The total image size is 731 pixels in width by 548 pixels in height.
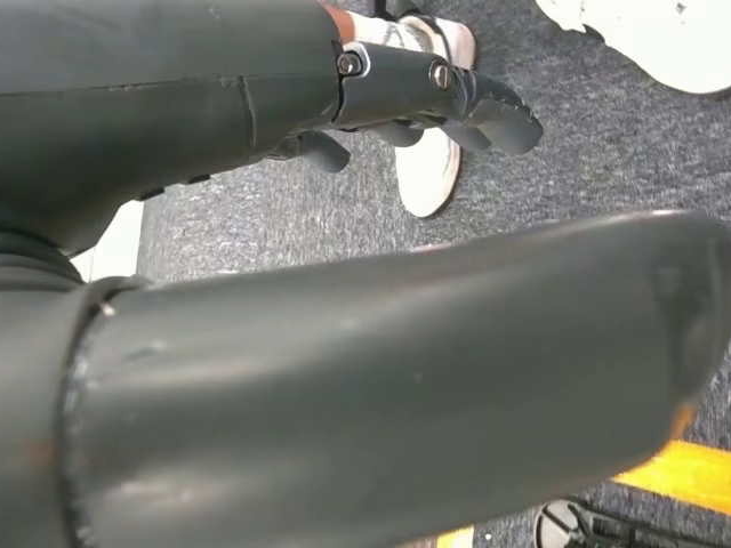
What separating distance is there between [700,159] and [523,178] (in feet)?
0.575

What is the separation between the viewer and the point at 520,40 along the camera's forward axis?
57.0cm

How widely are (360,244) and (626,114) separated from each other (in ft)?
1.282

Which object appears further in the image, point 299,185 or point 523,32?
point 299,185

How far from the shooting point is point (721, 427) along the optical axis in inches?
16.23

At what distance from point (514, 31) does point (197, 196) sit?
77.4 cm

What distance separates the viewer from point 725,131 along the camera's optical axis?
0.428m

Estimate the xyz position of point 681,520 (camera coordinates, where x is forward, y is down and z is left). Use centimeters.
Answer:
(42.5, 22.0, -28.2)

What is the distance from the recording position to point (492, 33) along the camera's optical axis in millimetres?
595

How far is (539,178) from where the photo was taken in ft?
1.792

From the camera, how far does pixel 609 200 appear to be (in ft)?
1.615

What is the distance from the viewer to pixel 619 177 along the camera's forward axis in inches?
19.18

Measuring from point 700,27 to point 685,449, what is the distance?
14.88 inches

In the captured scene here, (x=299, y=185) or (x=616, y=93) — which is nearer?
(x=616, y=93)

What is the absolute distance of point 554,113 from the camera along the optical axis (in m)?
0.539

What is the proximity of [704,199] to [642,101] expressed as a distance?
116 millimetres

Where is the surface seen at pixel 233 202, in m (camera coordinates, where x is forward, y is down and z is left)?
(1.001, -0.142, 0.262)

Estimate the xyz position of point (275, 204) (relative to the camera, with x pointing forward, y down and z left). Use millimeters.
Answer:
(902, -124, 161)

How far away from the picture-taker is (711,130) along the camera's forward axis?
436 mm

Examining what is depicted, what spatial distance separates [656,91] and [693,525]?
403mm
